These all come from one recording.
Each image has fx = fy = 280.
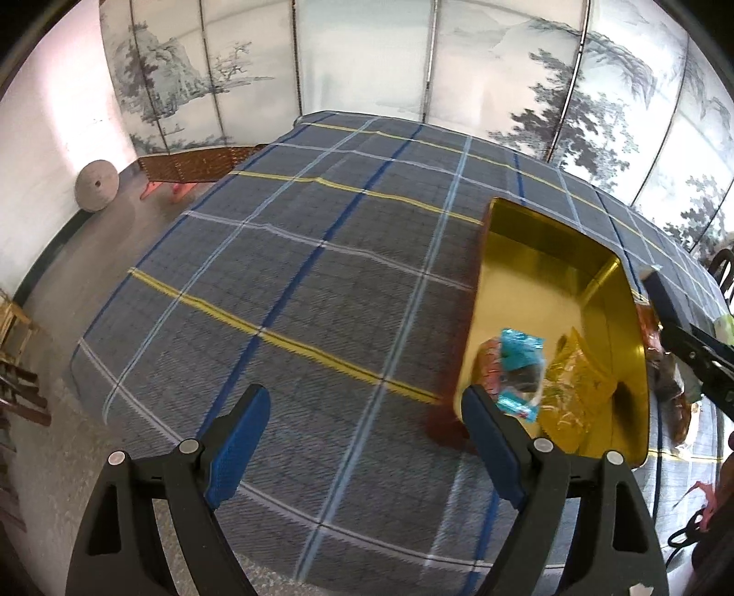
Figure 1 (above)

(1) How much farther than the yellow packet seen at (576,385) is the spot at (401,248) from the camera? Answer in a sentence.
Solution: That's about 10 cm.
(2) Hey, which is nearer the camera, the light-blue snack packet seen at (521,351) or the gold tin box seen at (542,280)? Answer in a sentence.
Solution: That's the light-blue snack packet.
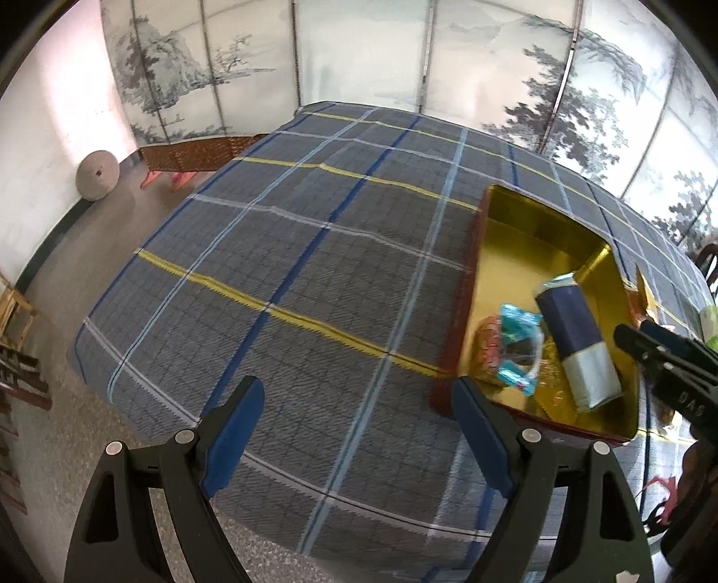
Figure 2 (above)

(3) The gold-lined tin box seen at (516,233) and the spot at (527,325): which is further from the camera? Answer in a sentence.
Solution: I'd go with the gold-lined tin box seen at (516,233).
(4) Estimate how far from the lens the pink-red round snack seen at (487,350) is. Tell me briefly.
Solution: About 17 cm from the camera.
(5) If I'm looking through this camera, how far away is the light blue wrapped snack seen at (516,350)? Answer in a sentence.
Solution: The camera is 15 cm from the light blue wrapped snack seen at (516,350).
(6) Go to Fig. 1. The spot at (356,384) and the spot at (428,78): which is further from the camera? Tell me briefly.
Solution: The spot at (428,78), I'd say.
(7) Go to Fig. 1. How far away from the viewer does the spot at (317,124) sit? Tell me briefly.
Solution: Approximately 48 cm.
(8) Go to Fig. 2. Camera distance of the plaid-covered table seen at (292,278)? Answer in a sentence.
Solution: It's roughly 23 cm from the lens.
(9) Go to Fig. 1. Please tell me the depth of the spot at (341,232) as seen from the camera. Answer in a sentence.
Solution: It's roughly 28 cm from the lens.
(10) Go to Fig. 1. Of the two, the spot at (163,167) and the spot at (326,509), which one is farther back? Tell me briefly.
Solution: Looks like the spot at (163,167).
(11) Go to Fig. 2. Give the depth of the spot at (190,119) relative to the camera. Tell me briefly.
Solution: About 106 cm from the camera.
